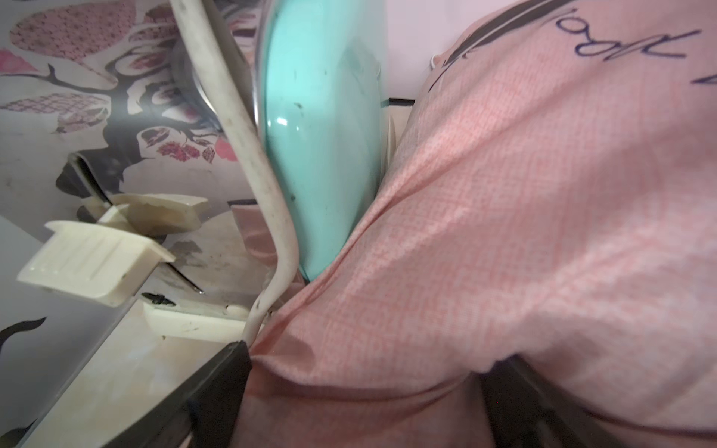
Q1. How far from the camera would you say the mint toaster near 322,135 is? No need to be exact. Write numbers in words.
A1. Seventy-three millimetres

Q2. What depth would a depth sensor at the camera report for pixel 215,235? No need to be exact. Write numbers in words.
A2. One hundred one millimetres

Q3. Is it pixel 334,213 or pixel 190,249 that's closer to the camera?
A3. Pixel 334,213

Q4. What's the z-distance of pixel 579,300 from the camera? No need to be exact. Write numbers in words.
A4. Sixty-one millimetres

